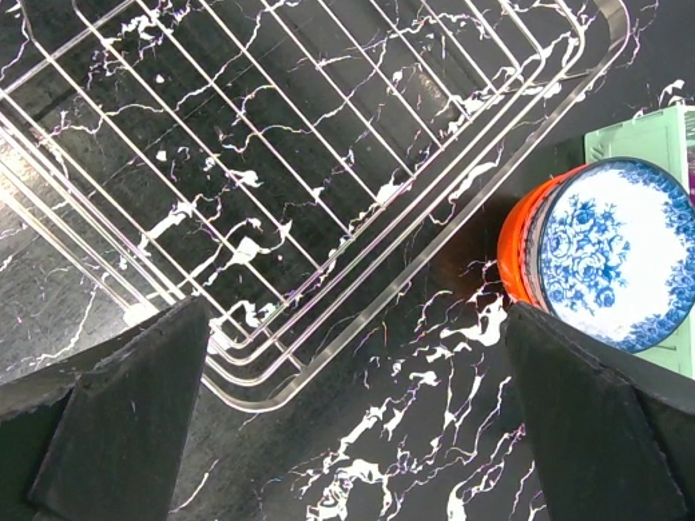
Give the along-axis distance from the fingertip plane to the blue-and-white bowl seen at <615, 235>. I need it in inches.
6.1 inches

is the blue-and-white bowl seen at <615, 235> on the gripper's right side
yes

